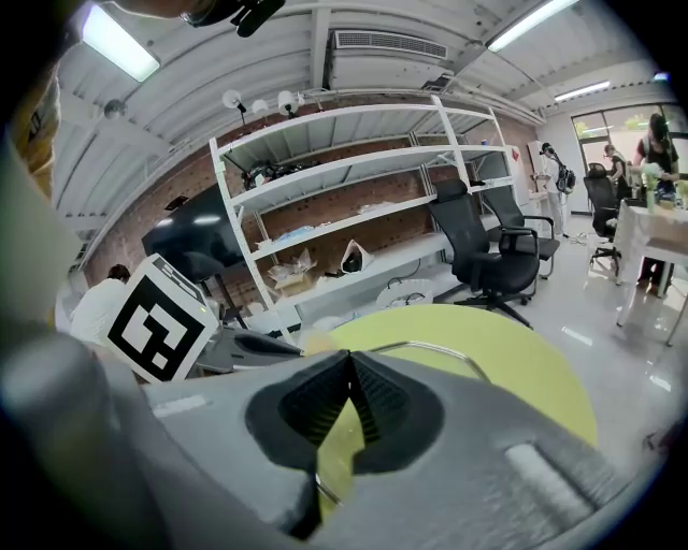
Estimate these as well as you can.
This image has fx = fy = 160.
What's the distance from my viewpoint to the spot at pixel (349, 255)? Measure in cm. 151.7
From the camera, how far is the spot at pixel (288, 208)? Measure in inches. 66.0
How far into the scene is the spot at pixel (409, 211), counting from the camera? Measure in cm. 194.3
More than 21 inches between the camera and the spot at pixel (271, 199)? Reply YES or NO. YES
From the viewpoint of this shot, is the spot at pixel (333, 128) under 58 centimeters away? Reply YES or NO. NO
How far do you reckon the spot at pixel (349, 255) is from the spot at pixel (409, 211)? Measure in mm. 1078
